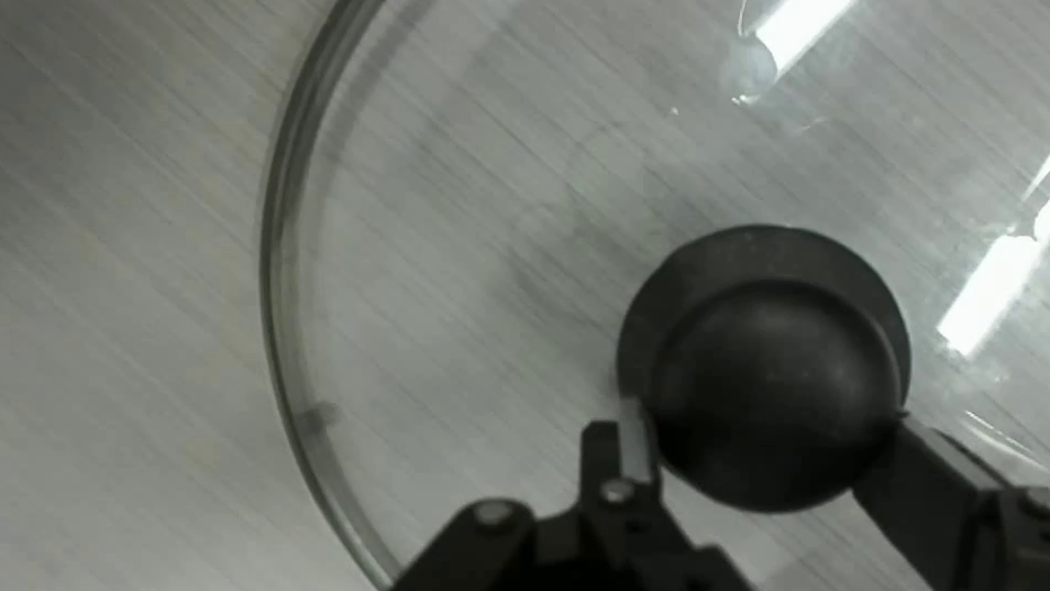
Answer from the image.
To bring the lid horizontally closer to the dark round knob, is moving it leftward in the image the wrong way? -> no
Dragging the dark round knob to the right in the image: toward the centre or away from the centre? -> away from the centre
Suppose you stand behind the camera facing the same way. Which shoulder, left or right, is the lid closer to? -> right
